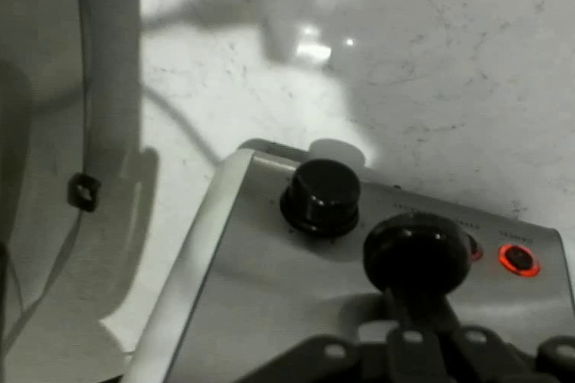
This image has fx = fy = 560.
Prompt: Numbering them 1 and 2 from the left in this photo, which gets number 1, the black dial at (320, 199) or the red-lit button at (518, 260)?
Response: the black dial

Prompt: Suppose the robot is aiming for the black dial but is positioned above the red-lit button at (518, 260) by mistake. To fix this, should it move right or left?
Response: left

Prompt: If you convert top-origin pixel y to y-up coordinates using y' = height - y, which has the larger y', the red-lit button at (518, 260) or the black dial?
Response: the black dial

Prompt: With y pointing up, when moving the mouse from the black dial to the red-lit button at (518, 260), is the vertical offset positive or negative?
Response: negative

